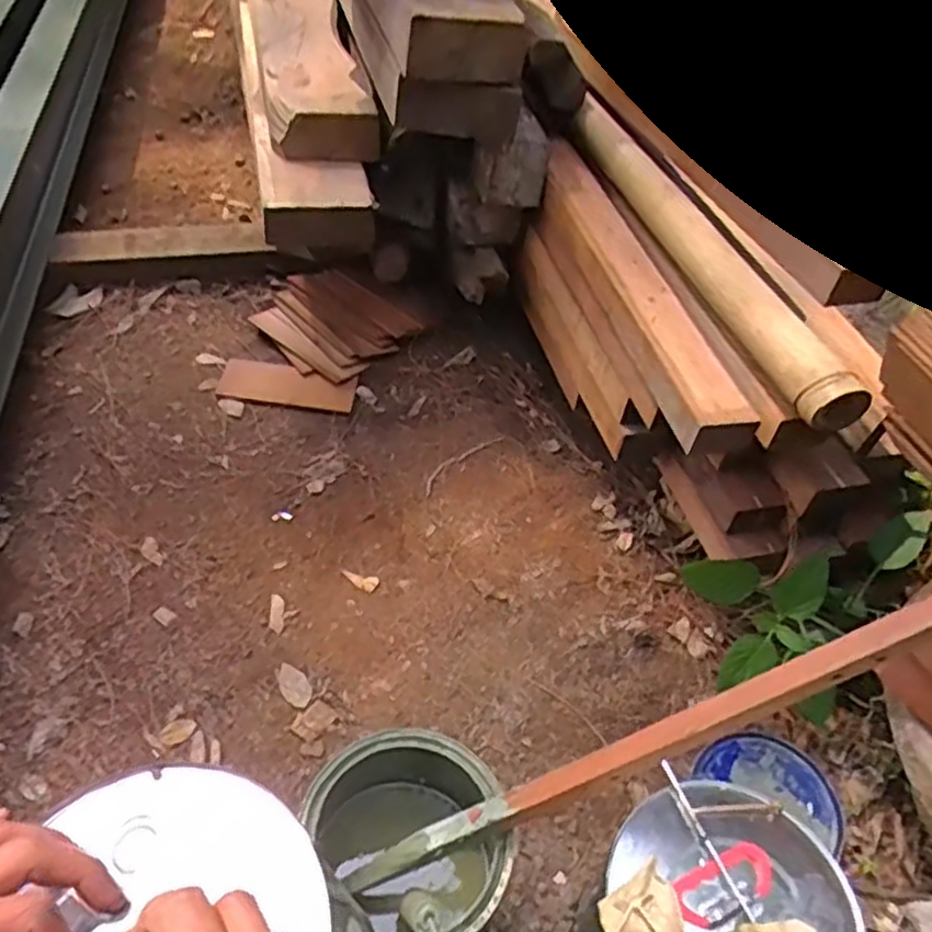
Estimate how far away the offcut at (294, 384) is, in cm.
118.9
